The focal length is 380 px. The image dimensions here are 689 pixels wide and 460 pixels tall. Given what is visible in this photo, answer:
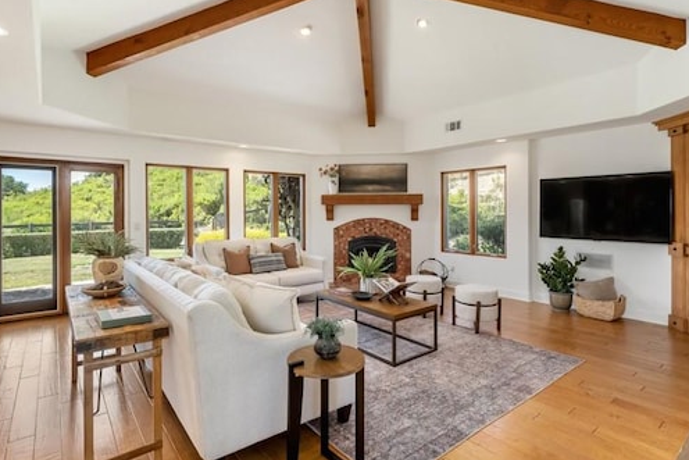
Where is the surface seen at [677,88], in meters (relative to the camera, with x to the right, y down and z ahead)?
(3.18, -1.36, 3.58)

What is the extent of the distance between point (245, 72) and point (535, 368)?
190 inches

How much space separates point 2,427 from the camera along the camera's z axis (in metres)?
2.55

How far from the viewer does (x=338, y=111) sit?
664 cm

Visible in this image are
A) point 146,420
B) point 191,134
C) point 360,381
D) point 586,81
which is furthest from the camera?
point 191,134

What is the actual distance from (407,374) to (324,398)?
1320 mm

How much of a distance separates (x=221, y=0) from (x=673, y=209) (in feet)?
17.9

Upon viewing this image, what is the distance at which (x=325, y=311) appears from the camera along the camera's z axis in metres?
5.22

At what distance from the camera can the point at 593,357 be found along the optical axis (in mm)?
3655

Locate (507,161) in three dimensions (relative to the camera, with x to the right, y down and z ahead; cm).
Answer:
(262, -110, 604)

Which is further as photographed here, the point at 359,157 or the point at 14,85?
the point at 359,157

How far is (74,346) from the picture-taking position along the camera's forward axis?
6.25ft

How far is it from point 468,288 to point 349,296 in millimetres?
1534

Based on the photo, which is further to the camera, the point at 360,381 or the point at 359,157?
the point at 359,157

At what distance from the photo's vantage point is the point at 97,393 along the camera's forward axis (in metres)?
3.00

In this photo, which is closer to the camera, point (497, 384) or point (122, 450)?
point (122, 450)

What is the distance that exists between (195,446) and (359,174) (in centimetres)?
559

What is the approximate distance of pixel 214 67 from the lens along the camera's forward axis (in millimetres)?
4834

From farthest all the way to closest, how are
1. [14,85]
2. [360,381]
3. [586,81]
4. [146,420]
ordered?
1. [586,81]
2. [14,85]
3. [146,420]
4. [360,381]

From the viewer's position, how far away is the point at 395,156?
711 centimetres

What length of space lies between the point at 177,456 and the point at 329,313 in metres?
2.99

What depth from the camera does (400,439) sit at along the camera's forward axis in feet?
7.79

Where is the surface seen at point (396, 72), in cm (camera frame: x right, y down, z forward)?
(75, -227, 542)
